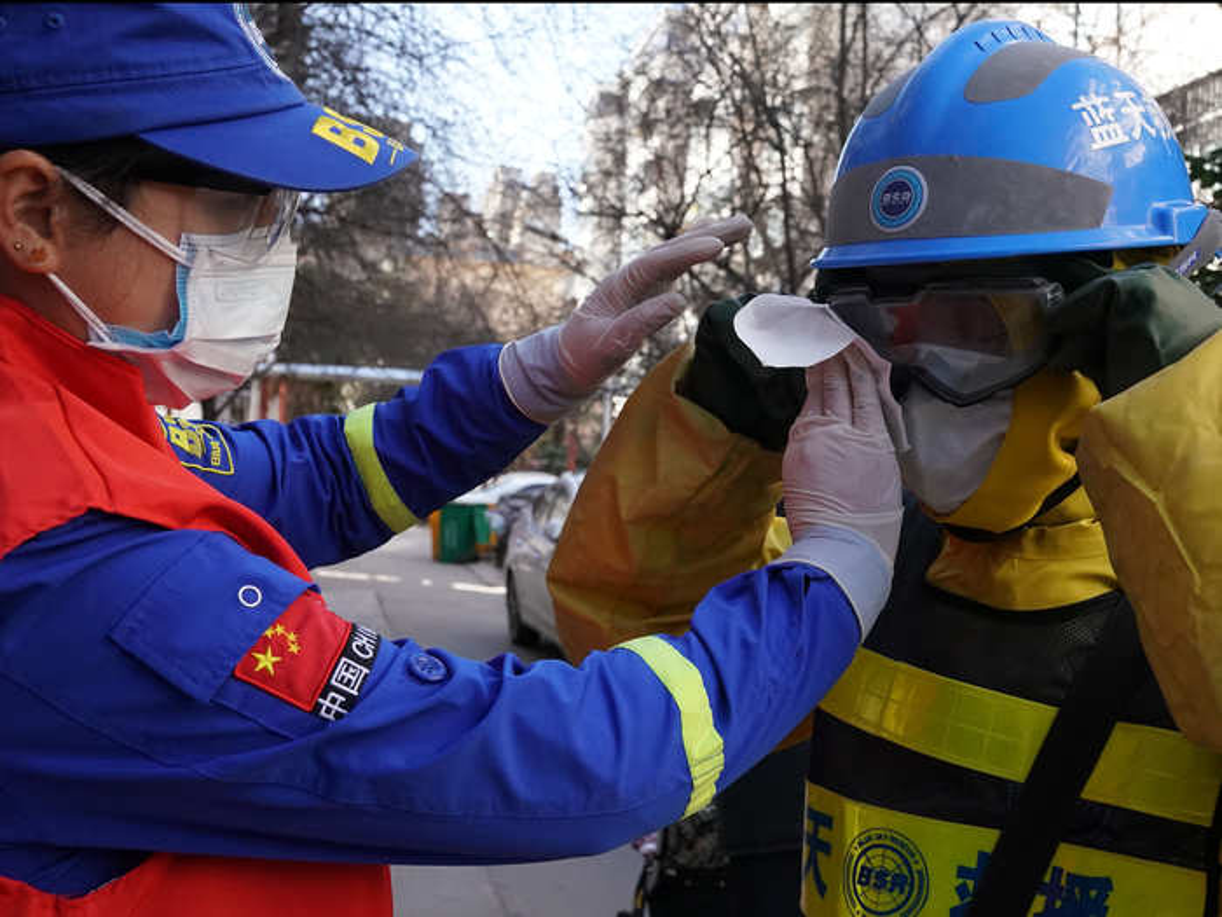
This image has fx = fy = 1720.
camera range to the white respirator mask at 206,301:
1118 millimeters
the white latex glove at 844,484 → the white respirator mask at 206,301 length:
435 millimeters
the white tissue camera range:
1169 millimeters
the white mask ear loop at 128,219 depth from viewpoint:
1056 millimeters
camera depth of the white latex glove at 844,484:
1144 millimeters
